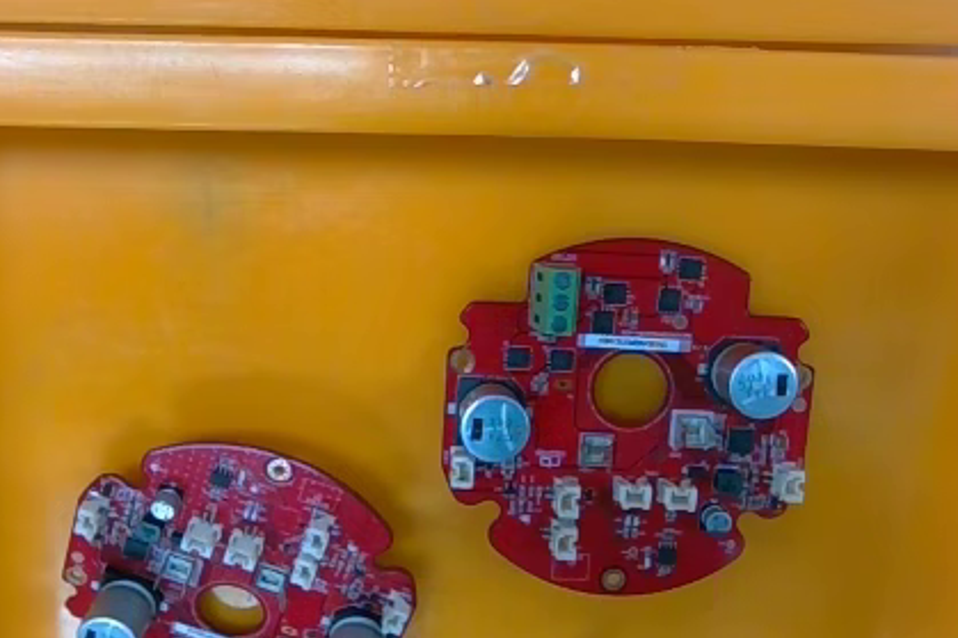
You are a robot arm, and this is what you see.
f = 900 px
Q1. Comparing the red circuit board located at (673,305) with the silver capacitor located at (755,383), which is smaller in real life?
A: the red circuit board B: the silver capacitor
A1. B

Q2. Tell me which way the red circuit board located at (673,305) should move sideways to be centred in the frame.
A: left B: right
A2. A

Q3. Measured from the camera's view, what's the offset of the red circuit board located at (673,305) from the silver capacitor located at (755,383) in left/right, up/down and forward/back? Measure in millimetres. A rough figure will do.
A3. 16 mm left, 18 mm up and 14 mm forward.

